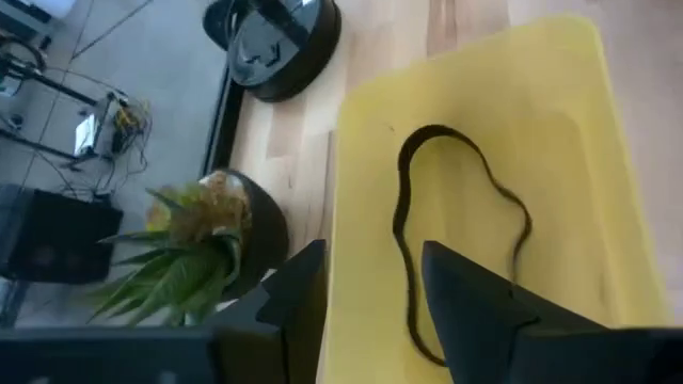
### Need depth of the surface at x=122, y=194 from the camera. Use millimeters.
2348

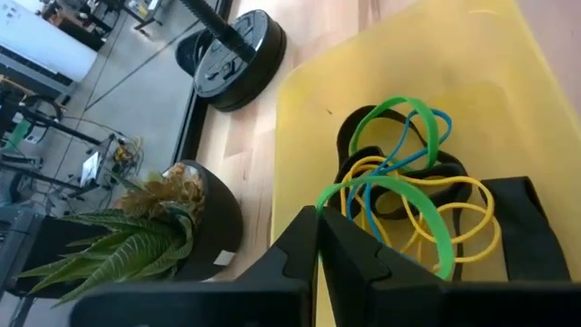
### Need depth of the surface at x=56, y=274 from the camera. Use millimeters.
164

